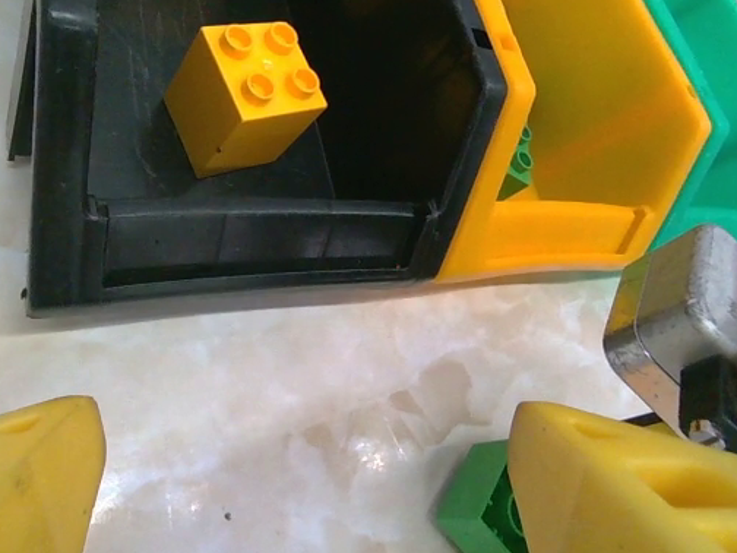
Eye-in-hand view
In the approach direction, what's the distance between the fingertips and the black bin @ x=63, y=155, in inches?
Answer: 1.4 in.
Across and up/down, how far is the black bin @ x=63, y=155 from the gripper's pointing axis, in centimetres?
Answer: Move the gripper 4.7 cm to the left and 3.4 cm up.
